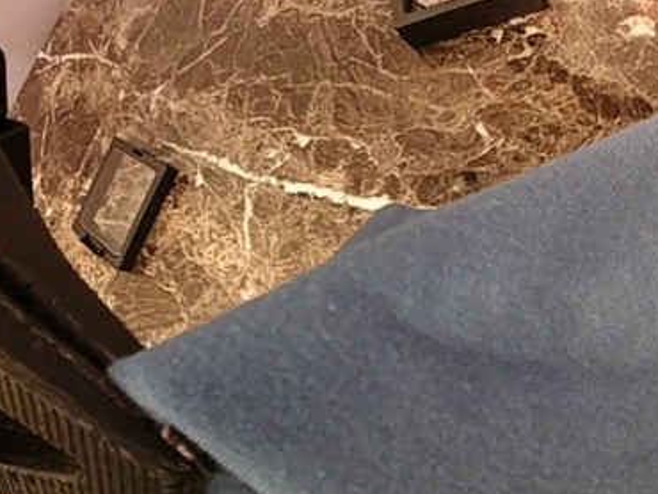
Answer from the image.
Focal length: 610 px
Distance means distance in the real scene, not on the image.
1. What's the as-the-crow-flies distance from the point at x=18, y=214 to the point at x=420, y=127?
8.4 inches.
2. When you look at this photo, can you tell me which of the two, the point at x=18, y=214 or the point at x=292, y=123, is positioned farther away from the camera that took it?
The point at x=292, y=123.
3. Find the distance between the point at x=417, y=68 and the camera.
10.9 inches.
